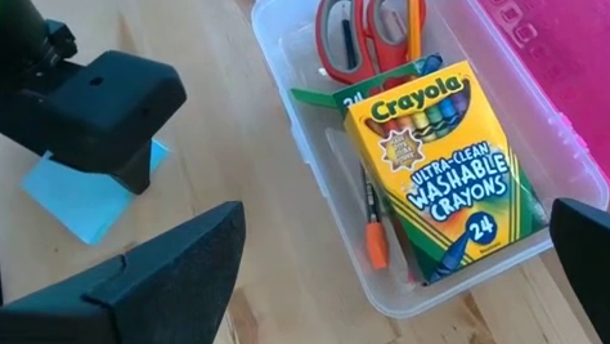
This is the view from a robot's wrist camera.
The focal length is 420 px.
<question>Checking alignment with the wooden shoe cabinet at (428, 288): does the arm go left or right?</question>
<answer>can't see any wooden shoe cabinet</answer>
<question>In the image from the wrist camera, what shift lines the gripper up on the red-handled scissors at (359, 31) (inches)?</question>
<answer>left by 0.5 / up by 1.2</answer>
